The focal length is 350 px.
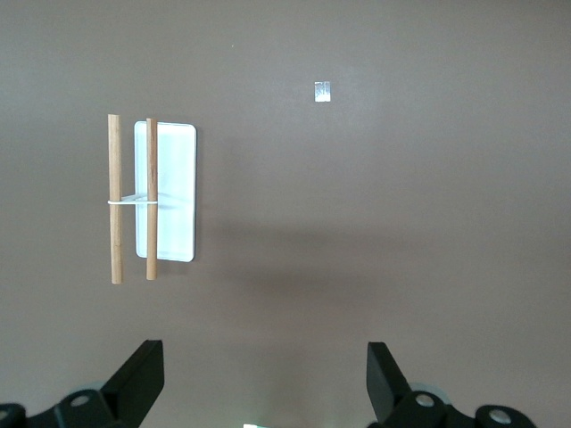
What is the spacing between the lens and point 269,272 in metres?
0.607

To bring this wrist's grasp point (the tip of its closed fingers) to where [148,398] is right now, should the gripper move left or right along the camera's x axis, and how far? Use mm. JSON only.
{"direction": "left", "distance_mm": 45}

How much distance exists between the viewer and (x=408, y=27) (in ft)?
1.689

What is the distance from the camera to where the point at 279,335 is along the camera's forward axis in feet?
2.061

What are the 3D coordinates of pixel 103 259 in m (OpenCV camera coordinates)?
(-0.340, 0.076, 0.631)

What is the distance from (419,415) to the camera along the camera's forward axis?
97mm

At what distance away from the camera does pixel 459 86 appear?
0.524m

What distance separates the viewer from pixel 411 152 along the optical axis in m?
0.548

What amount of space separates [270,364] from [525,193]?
1.715 feet

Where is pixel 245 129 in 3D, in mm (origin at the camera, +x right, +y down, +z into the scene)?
(-69, -144, 565)

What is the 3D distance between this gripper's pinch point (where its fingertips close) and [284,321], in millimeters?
475

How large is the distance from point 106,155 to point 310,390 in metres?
0.560

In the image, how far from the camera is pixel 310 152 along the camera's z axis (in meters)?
0.562

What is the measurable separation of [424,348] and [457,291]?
11.8 cm

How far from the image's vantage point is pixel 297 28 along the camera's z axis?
0.529 meters

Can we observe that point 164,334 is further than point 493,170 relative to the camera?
Yes

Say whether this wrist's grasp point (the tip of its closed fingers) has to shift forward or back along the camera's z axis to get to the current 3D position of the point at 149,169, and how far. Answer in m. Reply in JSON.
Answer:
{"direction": "forward", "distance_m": 0.325}

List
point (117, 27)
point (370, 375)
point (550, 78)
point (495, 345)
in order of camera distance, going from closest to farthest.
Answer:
1. point (370, 375)
2. point (550, 78)
3. point (117, 27)
4. point (495, 345)

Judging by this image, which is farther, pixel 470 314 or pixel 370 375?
pixel 470 314

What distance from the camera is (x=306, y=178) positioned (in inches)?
22.48

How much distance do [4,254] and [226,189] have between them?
452 millimetres

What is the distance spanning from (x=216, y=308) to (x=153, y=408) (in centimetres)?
26.2

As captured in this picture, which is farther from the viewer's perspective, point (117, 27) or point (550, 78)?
point (117, 27)

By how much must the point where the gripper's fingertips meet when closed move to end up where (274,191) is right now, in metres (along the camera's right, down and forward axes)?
(-0.013, -0.107, 0.415)

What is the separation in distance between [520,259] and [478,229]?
3.44 inches

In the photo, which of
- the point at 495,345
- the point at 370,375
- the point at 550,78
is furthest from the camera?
the point at 495,345

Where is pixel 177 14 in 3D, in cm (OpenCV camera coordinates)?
(-17.6, -32.1, 54.1)
